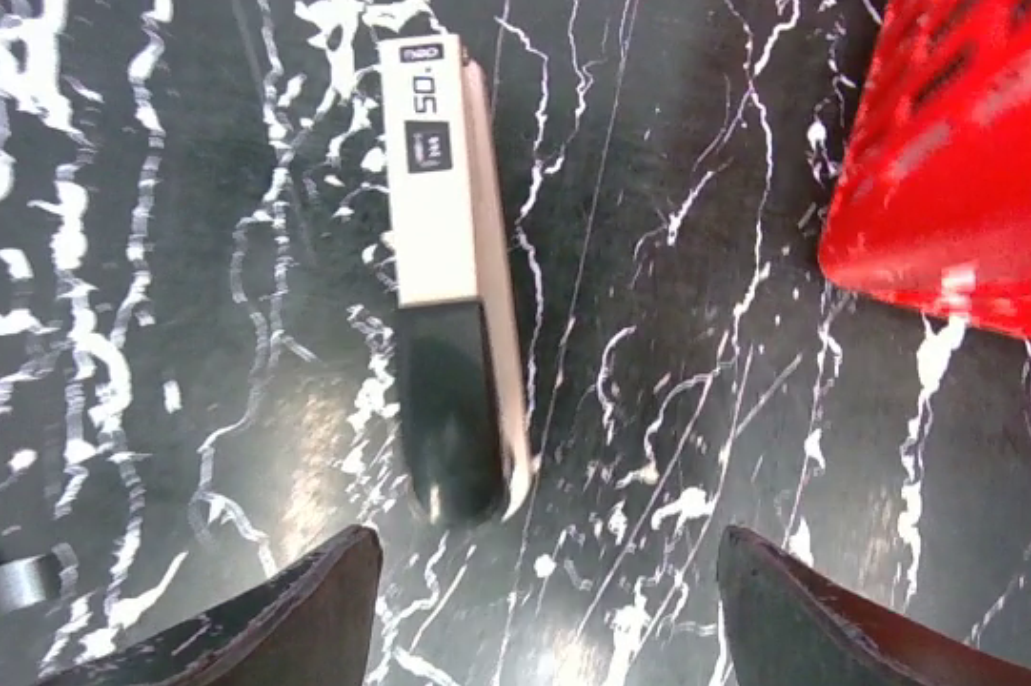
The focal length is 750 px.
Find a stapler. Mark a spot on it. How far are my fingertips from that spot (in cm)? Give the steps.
Where the fingertips would meet: pixel (551, 551), depth ≈ 14.9 cm
Stapler: pixel (454, 275), depth ≈ 20.6 cm
Forward = object depth − fingertip depth = 20.6 − 14.9 = 5.7 cm
Right of the fingertips ≈ -2.7 cm
Down from the fingertips ≈ -6.9 cm
Distance = √(forward² + right² + down²) = √(5.7² + (-2.7)² + (-6.9)²) = 9.3 cm
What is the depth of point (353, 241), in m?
0.25
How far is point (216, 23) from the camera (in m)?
0.25
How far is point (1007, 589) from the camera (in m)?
0.26
